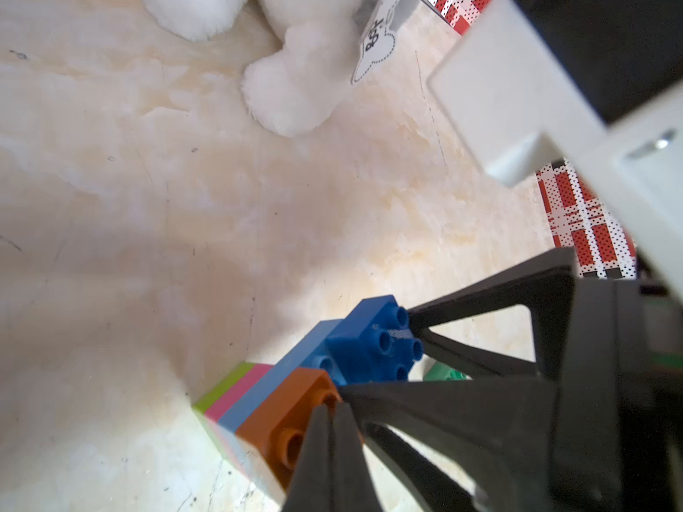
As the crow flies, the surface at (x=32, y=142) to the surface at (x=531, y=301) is 21.5 cm.
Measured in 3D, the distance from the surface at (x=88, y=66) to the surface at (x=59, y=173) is 5.6 cm.
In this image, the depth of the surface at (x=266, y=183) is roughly 19.5 cm.
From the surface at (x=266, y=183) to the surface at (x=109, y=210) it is 8.8 cm.
